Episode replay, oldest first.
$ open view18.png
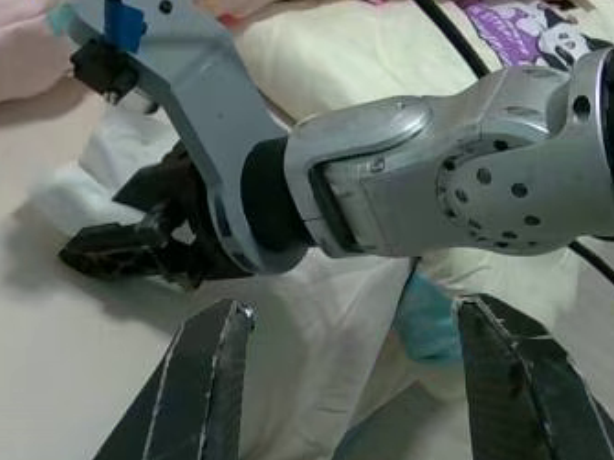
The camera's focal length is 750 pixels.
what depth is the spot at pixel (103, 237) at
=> Its depth is about 13.2 inches.
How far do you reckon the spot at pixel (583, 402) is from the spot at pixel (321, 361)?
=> My estimate is 12.2 inches.
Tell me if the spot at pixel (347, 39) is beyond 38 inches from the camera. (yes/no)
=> No.
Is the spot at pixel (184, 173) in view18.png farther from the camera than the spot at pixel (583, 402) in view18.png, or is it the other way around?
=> It would be the spot at pixel (184, 173) in view18.png.
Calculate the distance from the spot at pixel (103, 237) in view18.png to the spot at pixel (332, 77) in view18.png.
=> Best guess: 8.2 inches.
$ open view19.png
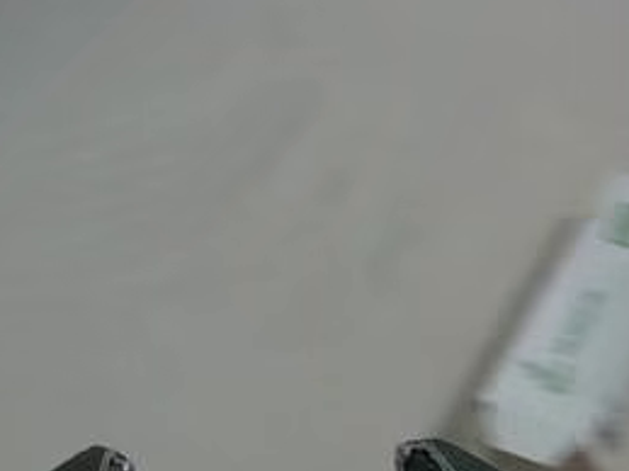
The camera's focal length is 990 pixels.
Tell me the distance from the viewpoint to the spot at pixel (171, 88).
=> The camera is 19.6 inches from the spot at pixel (171, 88).
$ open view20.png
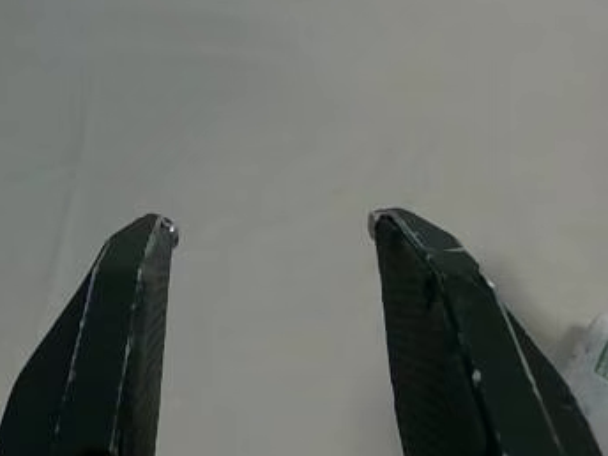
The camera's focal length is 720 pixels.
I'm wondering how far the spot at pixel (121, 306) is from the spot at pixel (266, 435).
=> 14.1 inches
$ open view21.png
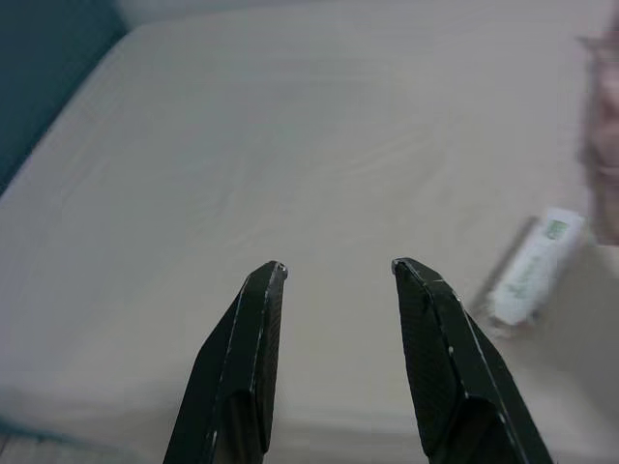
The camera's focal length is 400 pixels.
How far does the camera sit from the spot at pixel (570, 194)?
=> The camera is 16.3 inches from the spot at pixel (570, 194).
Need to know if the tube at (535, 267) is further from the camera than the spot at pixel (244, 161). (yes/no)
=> No.
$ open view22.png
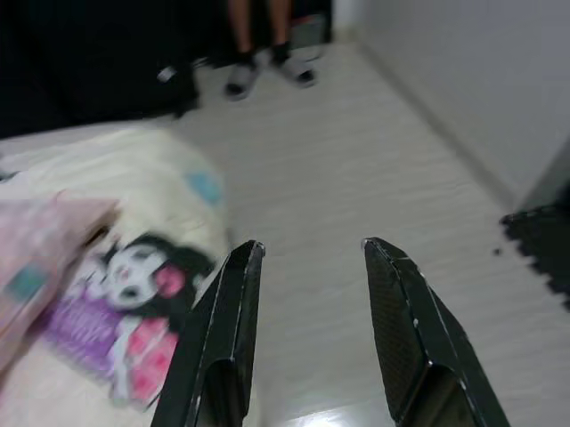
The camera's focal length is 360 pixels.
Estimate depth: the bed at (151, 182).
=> Around 23.2 inches.
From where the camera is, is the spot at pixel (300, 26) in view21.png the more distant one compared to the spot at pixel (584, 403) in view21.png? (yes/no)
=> Yes.
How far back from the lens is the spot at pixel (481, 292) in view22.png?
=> Somewhere near 34.8 inches.
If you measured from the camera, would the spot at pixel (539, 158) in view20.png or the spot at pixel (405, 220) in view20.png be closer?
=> The spot at pixel (405, 220) in view20.png, it seems.
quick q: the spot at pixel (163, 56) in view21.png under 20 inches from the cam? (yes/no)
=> No.
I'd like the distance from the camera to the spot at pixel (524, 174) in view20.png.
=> I'd estimate 22.0 inches.
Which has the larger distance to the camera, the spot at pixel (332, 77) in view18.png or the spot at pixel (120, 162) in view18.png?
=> That would be the spot at pixel (332, 77) in view18.png.
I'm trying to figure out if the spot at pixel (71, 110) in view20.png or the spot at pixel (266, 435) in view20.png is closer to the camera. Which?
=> It's the spot at pixel (266, 435) in view20.png.
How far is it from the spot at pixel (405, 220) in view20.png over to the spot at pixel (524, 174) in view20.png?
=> Around 18.9 inches.
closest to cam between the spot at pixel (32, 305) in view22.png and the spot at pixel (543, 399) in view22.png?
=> The spot at pixel (32, 305) in view22.png is in front.
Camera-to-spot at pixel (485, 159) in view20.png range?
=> That's 22.4 inches.
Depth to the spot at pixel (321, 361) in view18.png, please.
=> 15.2 inches from the camera.
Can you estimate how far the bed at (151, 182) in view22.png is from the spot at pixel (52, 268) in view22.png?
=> It's about 8.0 inches.
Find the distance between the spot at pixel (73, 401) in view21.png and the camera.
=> That's 15.6 inches.
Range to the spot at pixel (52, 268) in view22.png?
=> Its depth is about 17.1 inches.
